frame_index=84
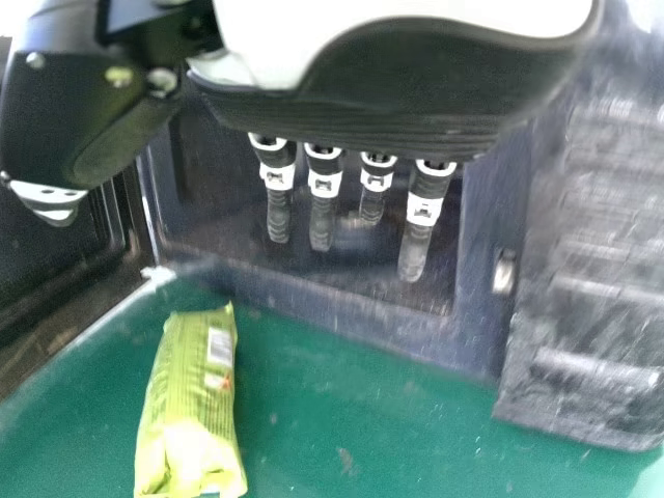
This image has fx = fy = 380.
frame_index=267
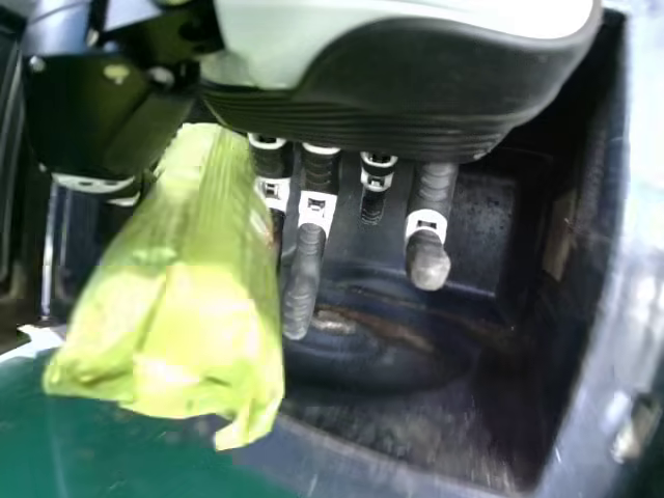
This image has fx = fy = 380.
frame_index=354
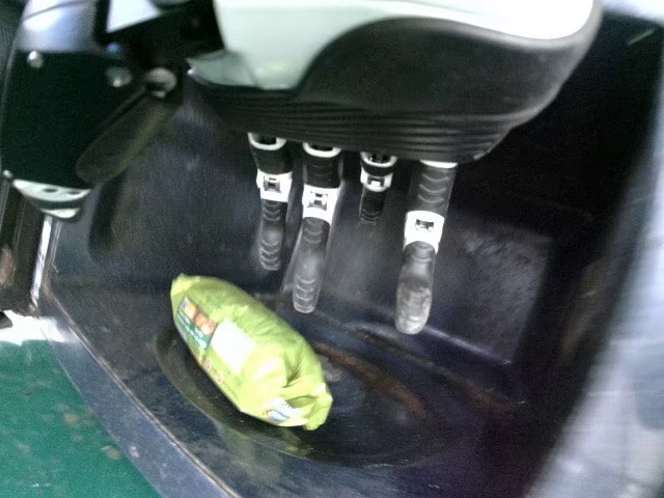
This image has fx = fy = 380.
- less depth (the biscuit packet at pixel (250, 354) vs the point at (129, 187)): the biscuit packet at pixel (250, 354)
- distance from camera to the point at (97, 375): 16.9 cm
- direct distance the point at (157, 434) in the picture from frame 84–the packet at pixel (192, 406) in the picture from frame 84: 2.4 cm
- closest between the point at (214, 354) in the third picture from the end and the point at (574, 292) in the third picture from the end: the point at (574, 292) in the third picture from the end
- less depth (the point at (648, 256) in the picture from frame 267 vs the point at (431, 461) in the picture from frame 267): the point at (648, 256) in the picture from frame 267
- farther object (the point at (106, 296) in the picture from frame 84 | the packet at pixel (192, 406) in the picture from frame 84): the point at (106, 296) in the picture from frame 84
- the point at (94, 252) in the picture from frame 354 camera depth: 25.7 cm
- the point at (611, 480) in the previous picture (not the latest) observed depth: 9.5 cm
